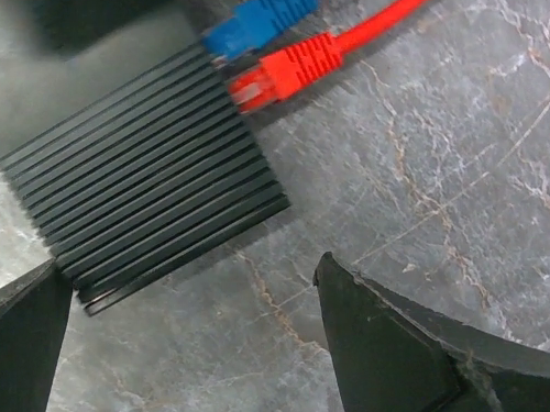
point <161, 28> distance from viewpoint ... 0.120 metres.
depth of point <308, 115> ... 0.157 metres.
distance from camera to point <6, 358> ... 0.089 metres.
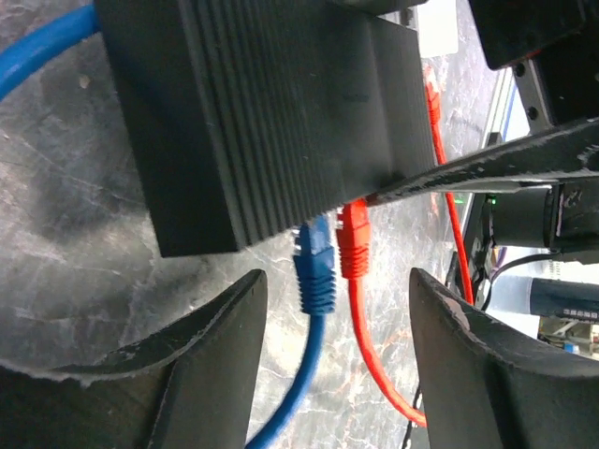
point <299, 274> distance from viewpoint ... 0.136 metres.
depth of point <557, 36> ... 0.142 metres.
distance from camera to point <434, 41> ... 0.257 metres.
